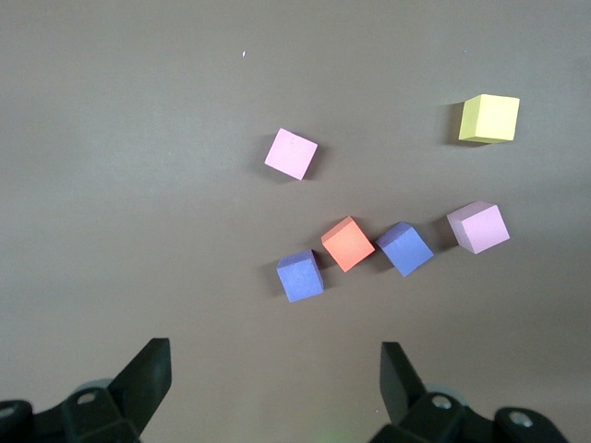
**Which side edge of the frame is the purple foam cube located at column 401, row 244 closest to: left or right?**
Right

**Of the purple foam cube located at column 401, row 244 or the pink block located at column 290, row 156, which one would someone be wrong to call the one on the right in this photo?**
The pink block

